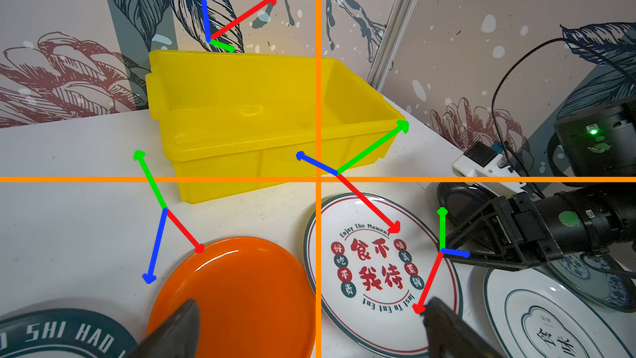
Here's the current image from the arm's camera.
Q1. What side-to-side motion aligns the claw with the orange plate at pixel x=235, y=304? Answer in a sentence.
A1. Centering the tool tip on the orange plate at pixel x=235, y=304 calls for a sideways translation of 7.6 centimetres left.

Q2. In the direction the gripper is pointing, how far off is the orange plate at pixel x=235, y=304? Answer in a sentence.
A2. The remaining forward travel before the fingers are even with the orange plate at pixel x=235, y=304 is 10.1 centimetres.

